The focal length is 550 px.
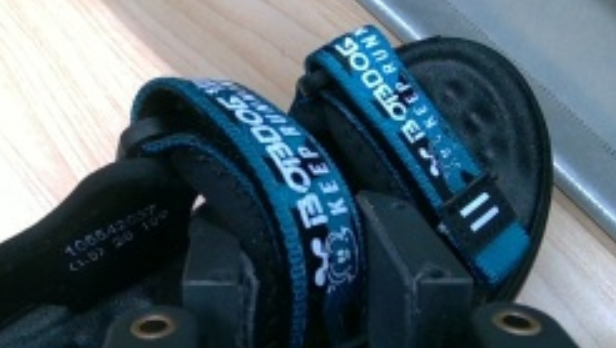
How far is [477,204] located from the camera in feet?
0.353

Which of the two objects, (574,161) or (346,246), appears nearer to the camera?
(346,246)

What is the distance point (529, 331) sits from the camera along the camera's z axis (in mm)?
70

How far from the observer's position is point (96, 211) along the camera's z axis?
0.096m

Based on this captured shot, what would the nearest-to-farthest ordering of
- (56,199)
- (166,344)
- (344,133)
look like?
1. (166,344)
2. (344,133)
3. (56,199)

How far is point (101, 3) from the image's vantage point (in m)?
0.250

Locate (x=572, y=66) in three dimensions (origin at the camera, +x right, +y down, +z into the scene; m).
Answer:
(0.114, -0.047, 0.251)

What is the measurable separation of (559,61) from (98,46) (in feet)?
0.674

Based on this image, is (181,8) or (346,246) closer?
(346,246)

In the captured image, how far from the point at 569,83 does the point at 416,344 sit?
210mm

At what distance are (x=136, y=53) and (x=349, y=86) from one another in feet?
0.540

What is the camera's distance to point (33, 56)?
24.1cm

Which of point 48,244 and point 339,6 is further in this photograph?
point 339,6

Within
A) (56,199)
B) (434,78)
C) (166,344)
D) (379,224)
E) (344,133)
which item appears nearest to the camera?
(166,344)

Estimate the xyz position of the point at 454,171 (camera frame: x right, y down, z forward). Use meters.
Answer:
(0.028, 0.000, 0.107)

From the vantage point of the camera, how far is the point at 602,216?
0.229m

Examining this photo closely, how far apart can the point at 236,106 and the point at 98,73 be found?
0.564ft

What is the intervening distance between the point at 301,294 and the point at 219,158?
0.084 ft

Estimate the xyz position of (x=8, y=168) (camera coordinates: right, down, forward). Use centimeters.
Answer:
(-13.0, -0.2, 22.5)

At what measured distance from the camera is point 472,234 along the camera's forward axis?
0.104 meters

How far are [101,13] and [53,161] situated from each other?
2.90 inches

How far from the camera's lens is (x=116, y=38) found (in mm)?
245

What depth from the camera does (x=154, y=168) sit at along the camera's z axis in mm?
100
